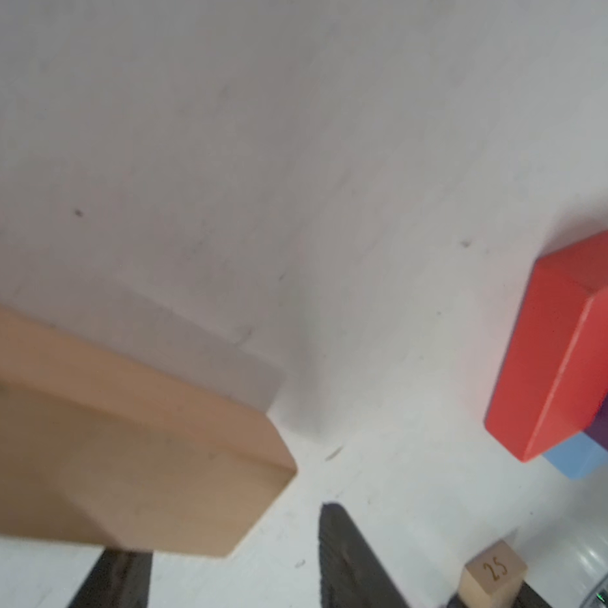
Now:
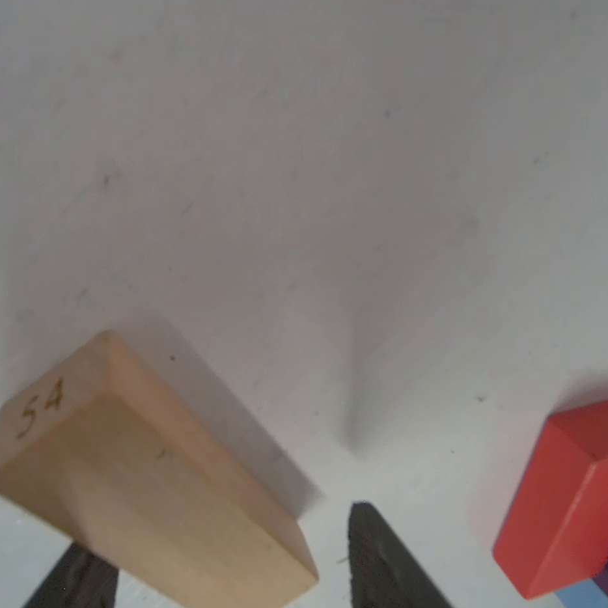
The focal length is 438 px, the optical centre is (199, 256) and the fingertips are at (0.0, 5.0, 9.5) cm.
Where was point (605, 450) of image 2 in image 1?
[600, 281]
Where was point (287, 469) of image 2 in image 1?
[243, 360]
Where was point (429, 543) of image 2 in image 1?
[419, 425]
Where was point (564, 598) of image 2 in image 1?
[555, 458]
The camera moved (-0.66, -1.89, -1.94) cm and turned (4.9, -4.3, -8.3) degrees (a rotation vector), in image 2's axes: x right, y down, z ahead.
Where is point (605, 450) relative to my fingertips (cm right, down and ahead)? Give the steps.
Match in image 1: (600, 281)
Lens distortion: small, but non-square pixels can throw off triangulation
Estimated depth ≈ 11.4 cm
Right of the camera ≈ 10.6 cm
Down from the camera ≈ 4.7 cm
From the fingertips = (right, down, depth) − fingertips = (10.6, 4.7, 11.4) − (0.0, 5.0, 9.5) = (10.6, -0.3, 1.9) cm
Between the fingers? no
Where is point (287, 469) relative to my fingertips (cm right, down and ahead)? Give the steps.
Match in image 1: (243, 360)
Lens distortion: small, but non-square pixels can throw off triangulation
Estimated depth ≈ 10.1 cm
Right of the camera ≈ 2.0 cm
Down from the camera ≈ 4.6 cm
From the fingertips = (right, down, depth) − fingertips = (2.0, 4.6, 10.1) − (0.0, 5.0, 9.5) = (2.0, -0.4, 0.6) cm
Between the fingers? maybe
